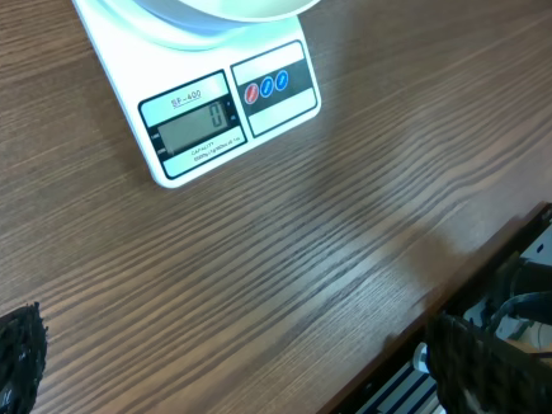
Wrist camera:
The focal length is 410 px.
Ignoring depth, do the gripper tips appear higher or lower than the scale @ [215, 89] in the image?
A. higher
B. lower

B

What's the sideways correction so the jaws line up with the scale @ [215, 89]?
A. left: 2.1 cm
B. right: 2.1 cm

A

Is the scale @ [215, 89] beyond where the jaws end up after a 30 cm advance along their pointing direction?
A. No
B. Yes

A

